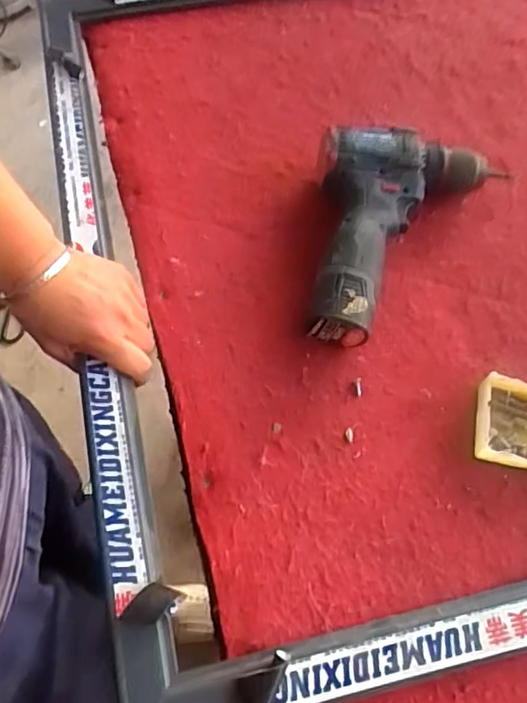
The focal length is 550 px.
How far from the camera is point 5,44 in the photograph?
5.016ft

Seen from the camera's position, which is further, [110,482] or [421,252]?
[421,252]

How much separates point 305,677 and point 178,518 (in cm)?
84.9

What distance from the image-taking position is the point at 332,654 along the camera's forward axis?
0.356 meters

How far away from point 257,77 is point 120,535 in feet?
1.499

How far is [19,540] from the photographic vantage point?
30.8 centimetres

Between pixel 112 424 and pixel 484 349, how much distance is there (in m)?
0.308

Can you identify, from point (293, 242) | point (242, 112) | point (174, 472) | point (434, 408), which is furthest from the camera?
point (174, 472)

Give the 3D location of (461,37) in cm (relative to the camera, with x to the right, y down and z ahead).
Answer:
(22.6, -35.7, 62.8)

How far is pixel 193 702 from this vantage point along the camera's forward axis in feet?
1.120

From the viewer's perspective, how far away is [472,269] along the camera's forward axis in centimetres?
49.7

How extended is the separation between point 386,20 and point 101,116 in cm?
34.5

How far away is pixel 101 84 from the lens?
0.572m

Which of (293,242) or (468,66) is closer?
(293,242)

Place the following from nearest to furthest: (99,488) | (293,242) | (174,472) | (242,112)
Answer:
(99,488), (293,242), (242,112), (174,472)

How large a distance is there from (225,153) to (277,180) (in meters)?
0.061

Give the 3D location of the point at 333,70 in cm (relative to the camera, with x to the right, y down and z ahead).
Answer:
(7.5, -30.0, 58.9)

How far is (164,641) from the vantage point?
356 millimetres

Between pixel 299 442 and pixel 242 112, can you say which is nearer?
pixel 299 442

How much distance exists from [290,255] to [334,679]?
1.054ft

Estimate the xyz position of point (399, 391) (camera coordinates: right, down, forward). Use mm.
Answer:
(109, 32, 443)

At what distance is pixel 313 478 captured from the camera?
41.3 centimetres

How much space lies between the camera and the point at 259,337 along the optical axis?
45.7 centimetres
